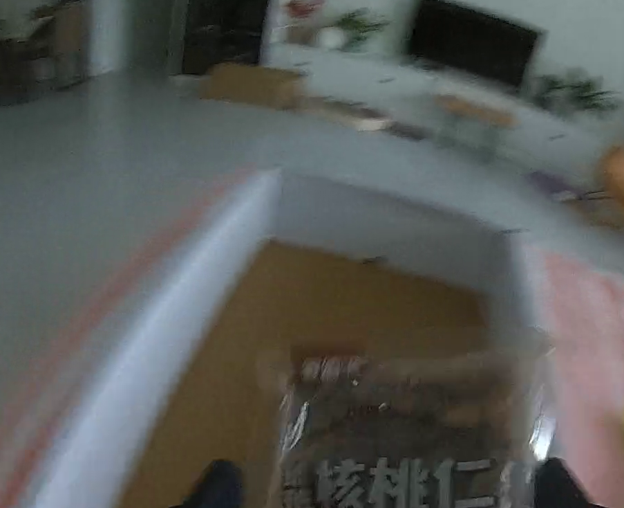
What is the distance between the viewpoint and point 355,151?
2.345 m

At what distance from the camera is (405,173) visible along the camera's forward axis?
7.191 ft

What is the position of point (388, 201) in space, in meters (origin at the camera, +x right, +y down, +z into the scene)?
(0.086, -0.062, 0.489)

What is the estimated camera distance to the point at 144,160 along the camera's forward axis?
211.6 cm

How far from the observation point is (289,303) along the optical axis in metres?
0.450

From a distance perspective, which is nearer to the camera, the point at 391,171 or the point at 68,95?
the point at 391,171

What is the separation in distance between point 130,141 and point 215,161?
2.140ft

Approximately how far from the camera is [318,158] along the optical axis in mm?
2224

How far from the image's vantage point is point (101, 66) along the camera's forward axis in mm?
3486

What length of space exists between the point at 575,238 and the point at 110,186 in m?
2.327

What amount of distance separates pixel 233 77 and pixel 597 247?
249.1 cm

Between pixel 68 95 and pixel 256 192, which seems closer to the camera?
pixel 256 192

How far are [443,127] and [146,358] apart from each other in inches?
108.83

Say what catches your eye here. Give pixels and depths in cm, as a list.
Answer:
- white-walled box [213, 290]: 41.2 cm

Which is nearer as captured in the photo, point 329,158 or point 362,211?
point 362,211

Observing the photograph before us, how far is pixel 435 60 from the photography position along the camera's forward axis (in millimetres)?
2693

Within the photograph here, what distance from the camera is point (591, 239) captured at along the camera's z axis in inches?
76.84

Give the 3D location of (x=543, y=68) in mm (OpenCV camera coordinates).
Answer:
(1473, -1360, 2432)
